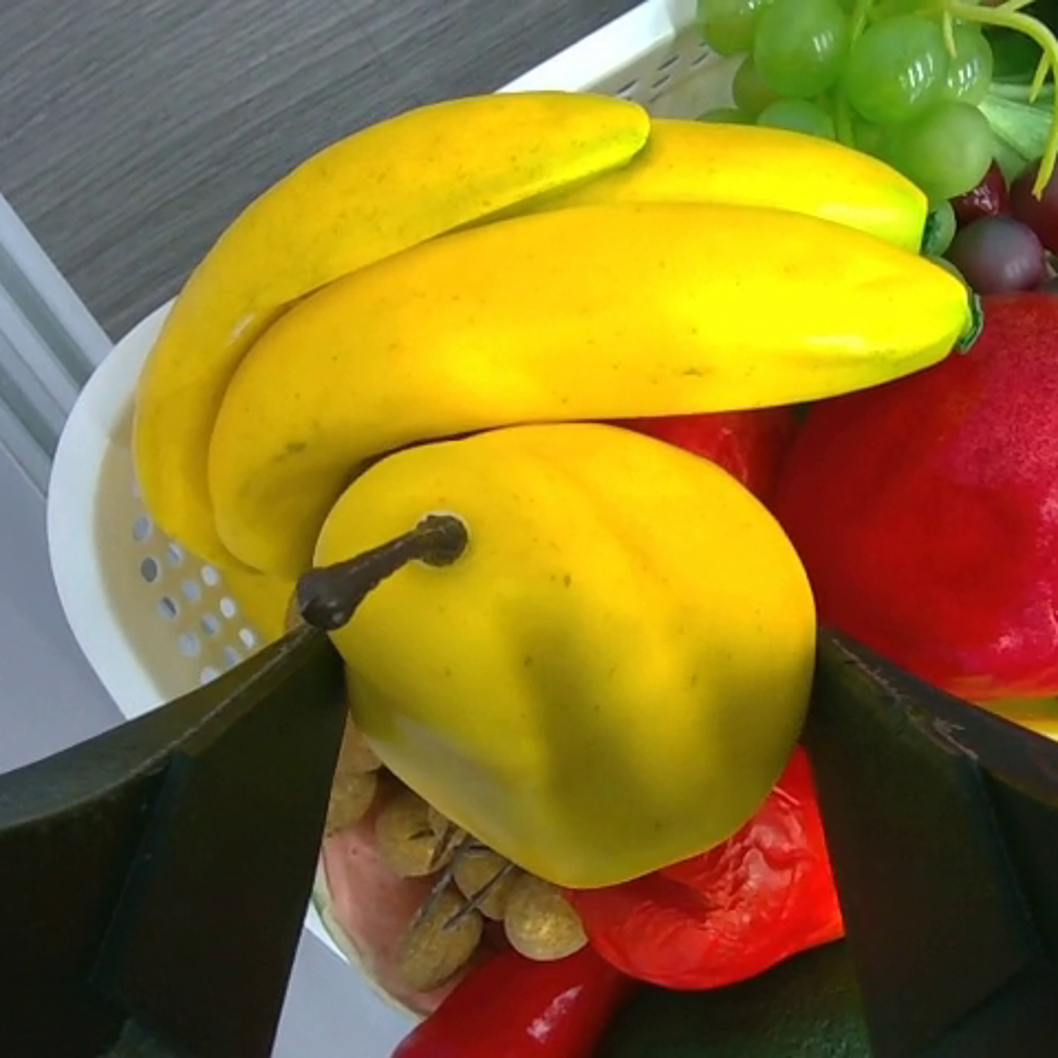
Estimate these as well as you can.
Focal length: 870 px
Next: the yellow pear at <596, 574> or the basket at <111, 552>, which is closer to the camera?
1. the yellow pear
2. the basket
1
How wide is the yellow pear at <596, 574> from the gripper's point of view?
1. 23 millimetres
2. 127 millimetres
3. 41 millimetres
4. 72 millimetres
4
